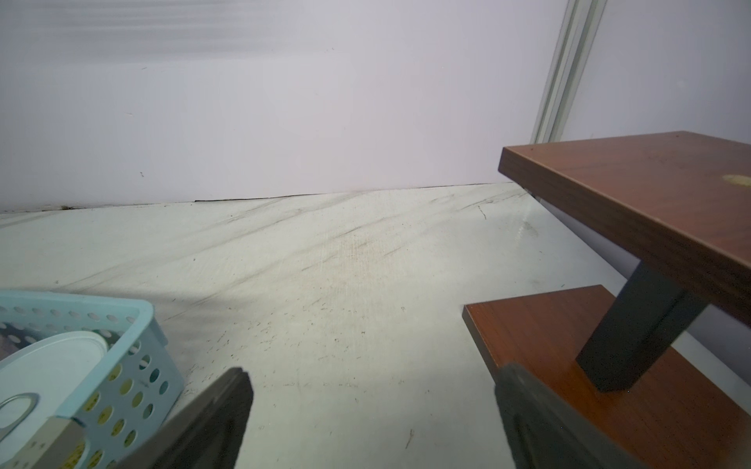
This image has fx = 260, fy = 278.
How far would the fingers have to move in a straight line to touch the basket seen at [133, 352]?
(A) 8.0 centimetres (B) 16.4 centimetres

(B)

